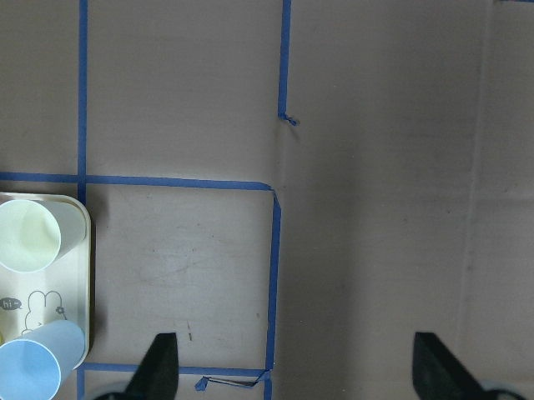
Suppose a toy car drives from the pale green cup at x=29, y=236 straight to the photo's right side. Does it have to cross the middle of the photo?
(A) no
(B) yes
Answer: B
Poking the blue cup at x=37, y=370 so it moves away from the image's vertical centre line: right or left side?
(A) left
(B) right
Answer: B
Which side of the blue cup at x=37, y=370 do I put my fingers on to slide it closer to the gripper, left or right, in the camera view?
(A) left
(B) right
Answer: A
